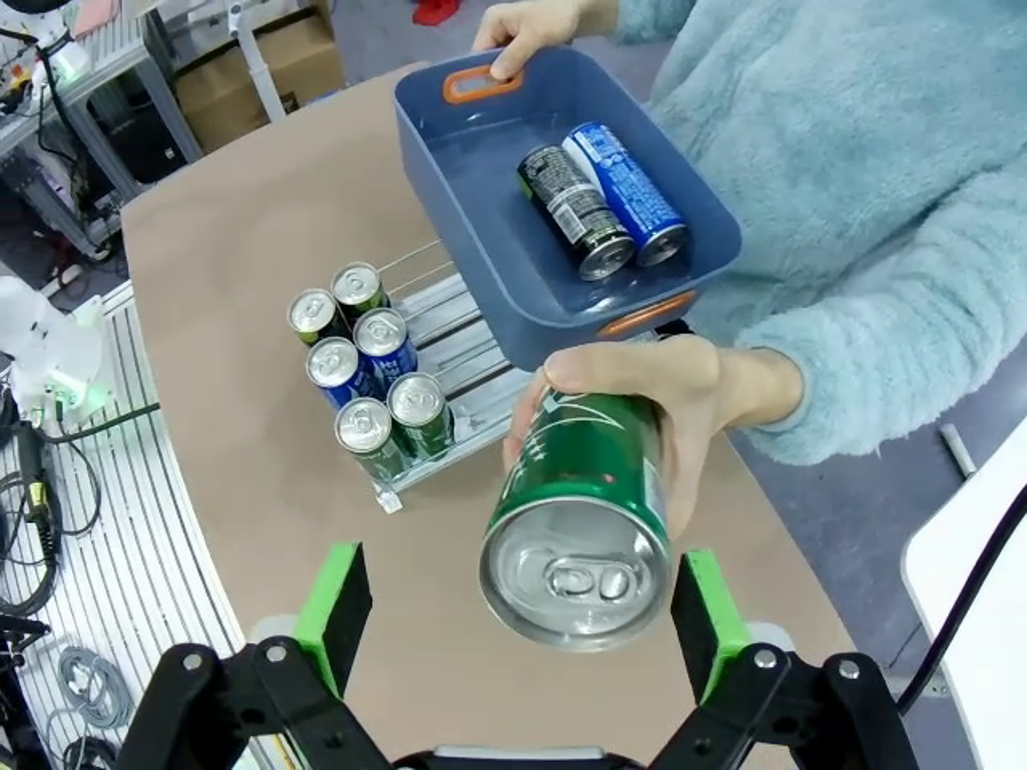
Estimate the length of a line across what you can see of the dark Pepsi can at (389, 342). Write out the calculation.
True size ≈ 4.4 cm
Edges: (367, 357), (406, 331)
Size in the image = √((406 − 367)² + (357 − 331)²) = 47 px
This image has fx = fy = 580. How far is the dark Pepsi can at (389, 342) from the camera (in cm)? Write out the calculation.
Distance = focal length × true size ÷ size in the image = 580 × 4.4 ÷ 47 = 54.3 cm
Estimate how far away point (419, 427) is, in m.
0.515
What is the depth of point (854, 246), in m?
0.444
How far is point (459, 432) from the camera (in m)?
0.641
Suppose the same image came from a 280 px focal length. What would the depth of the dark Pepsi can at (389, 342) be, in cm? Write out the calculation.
Distance = focal length × true size ÷ size in the image = 280 × 4.4 ÷ 47 = 26.2 cm
